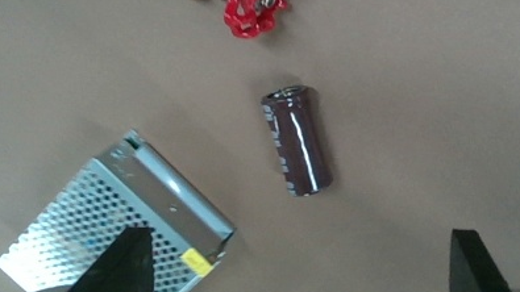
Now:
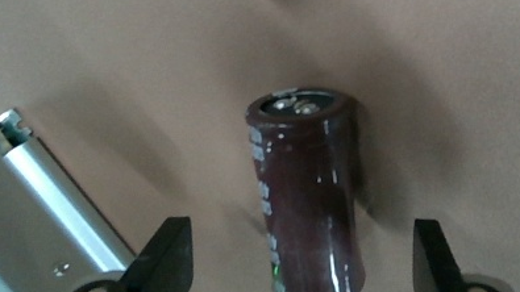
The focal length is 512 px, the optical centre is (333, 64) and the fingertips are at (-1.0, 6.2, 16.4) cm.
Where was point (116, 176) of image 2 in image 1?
[193, 155]
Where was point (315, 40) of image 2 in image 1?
[288, 63]
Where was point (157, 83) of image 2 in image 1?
[211, 100]
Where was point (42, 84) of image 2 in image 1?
[148, 113]
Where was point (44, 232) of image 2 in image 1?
[161, 189]
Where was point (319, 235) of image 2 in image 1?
[304, 152]
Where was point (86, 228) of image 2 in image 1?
[180, 187]
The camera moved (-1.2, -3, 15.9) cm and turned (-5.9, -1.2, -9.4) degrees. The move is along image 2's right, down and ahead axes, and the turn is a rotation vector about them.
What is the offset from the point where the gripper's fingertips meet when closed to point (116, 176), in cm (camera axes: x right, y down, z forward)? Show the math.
Match in image 1: (193, 155)
Lens distortion: small
Corrected for the turn = (193, 155) rotated by (5.9, 1.2, 9.4) degrees = (197, 79)
Shift in y = 79 - 176 = -97 px
Pixels from centre = 79 - 64 = 15 px
Depth = (focal length * move down - pixels from centre * move ahead) / shift = (512 * (-3) - 15 * 15.9) / (-97) = (-1536 - 238.5) / (-97) = -1774.5 / (-97) = 18.3 cm
Right of the camera = (x - centre x) * depth / focal length = (116 - 333) * 18.3 / 512 = -7.8 cm
Down from the camera = (y - centre y) * depth / focal length = (176 - 64) * 18.3 / 512 = 4.0 cm
Offset = (right, down, depth) - fingertips = (-7.8, 4.0, 18.3) - (-1.0, 6.2, 16.4) = (-6.8, -2.2, 1.9) cm
Between the fingers? no
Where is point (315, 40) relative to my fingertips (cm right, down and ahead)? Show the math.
Match in image 1: (288, 63)
Lens distortion: small
Corrected for the turn = (288, 63) rotated by (5.9, 1.2, 9.4) degrees = (304, 4)
Shift in y = 4 - 40 = -36 px
Pixels from centre = 4 - 64 = -60 px
Depth = (focal length * move down - pixels from centre * move ahead) / shift = (512 * (-3) - (-60) * 15.9) / (-36) = (-1536 - (-954)) / (-36) = -582 / (-36) = 16.2 cm
Right of the camera = (x - centre x) * depth / focal length = (315 - 333) * 16.2 / 512 = -0.6 cm
Down from the camera = (y - centre y) * depth / focal length = (40 - 64) * 16.2 / 512 = -0.8 cm
Offset = (right, down, depth) - fingertips = (-0.6, -0.8, 16.2) - (-1.0, 6.2, 16.4) = (0.4, -7.0, -0.2) cm
Between the fingers? no
